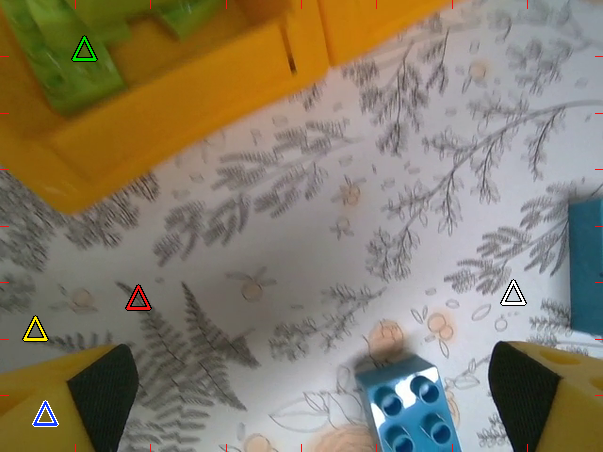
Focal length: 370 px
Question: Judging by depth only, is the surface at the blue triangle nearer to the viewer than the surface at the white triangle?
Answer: Yep

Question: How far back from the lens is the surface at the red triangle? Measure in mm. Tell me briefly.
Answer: 161 mm, roughly.

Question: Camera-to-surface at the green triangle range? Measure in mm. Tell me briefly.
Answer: Maybe 155 mm.

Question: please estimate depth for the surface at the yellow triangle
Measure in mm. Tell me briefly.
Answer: That's 155 mm.

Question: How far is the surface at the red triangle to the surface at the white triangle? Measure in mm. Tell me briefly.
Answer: Somewhere around 176 mm.

